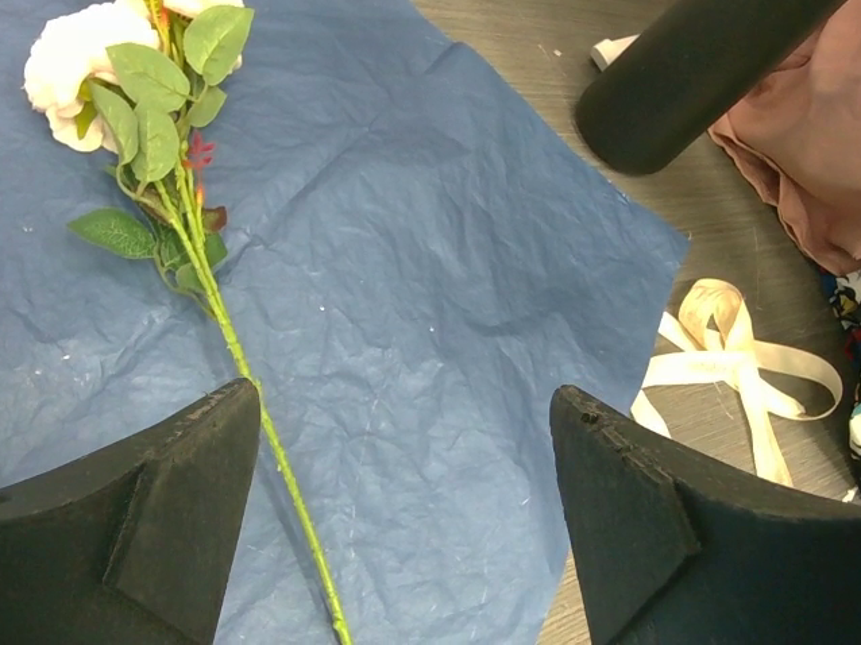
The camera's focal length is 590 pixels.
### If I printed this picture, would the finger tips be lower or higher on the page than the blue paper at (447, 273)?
lower

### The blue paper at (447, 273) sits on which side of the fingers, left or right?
right

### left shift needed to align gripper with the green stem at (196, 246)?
yes

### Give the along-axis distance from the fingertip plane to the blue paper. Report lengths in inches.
7.7 in

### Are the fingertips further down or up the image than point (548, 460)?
up

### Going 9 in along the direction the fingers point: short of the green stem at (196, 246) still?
no

